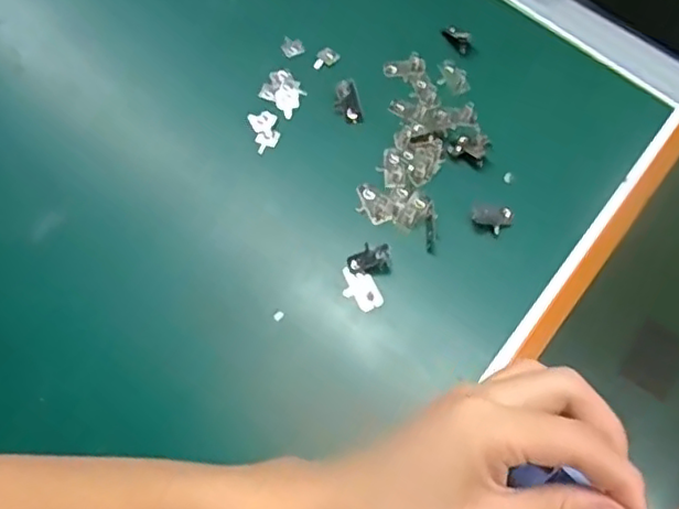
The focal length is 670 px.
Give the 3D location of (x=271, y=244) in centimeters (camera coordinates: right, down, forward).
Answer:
(-4.2, -0.6, 41.8)

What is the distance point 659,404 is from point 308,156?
25.9 centimetres

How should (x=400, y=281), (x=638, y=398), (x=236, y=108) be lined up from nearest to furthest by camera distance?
1. (x=638, y=398)
2. (x=400, y=281)
3. (x=236, y=108)

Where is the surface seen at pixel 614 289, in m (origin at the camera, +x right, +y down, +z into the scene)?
(0.163, 0.021, 0.391)

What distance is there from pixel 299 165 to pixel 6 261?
188 mm

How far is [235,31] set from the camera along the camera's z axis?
0.489 metres

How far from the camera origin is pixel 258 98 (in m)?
0.463

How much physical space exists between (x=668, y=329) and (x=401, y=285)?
0.155 m

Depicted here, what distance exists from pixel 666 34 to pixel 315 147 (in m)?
0.351

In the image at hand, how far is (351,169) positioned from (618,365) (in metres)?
0.202

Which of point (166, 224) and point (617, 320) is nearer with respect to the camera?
point (617, 320)

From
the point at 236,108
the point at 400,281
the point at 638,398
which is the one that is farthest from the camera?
the point at 236,108

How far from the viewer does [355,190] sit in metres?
0.431

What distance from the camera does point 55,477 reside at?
12.40 inches

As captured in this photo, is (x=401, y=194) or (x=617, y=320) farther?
(x=401, y=194)

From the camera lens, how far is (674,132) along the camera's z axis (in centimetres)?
43.2

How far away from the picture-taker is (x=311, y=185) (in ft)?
1.427

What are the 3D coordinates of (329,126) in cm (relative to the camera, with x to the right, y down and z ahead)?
(-0.7, -8.6, 45.3)

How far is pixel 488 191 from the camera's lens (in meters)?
0.424

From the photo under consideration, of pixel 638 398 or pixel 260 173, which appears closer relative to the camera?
pixel 638 398

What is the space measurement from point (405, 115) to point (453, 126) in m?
0.034

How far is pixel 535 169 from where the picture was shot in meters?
0.430

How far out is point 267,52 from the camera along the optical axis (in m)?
0.480
